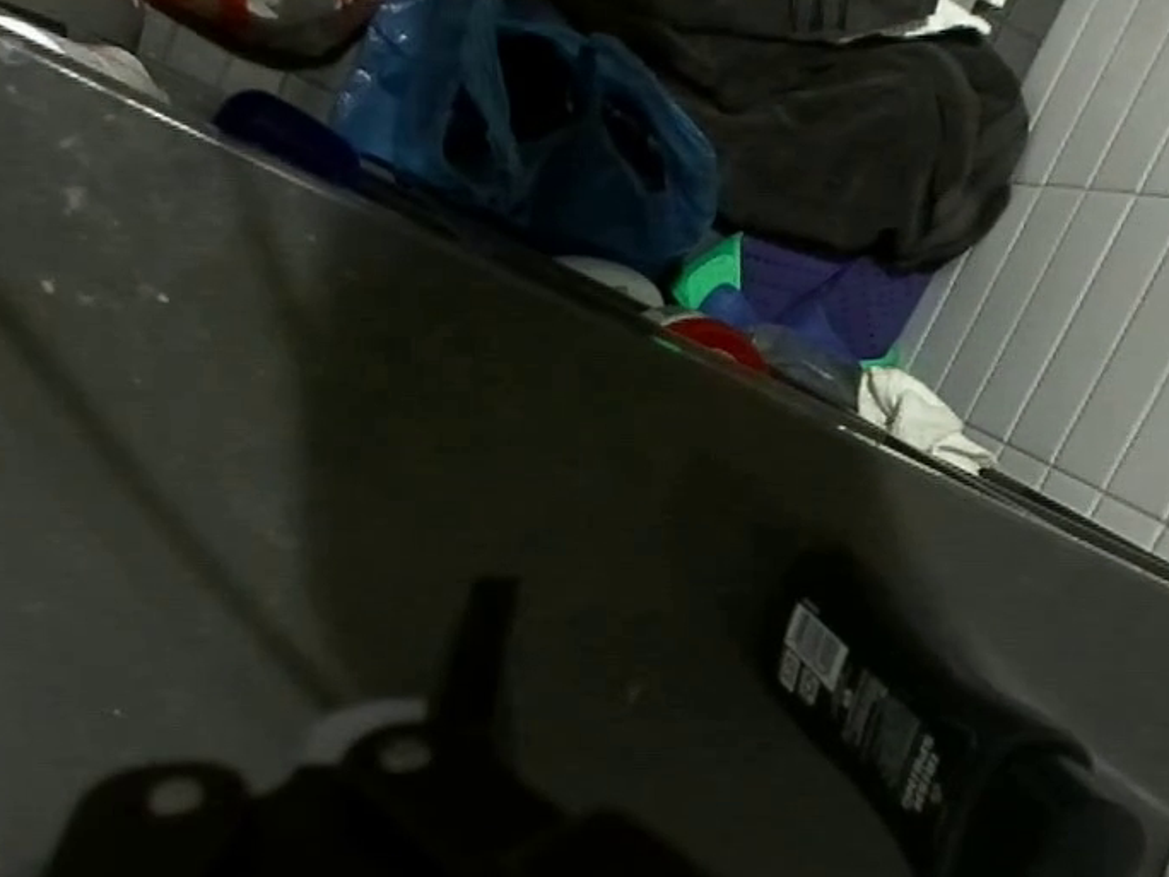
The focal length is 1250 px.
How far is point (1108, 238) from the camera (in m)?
1.059
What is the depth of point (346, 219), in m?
0.302
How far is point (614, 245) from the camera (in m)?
1.052
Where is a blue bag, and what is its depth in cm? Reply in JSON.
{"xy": [501, 105], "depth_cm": 83.7}
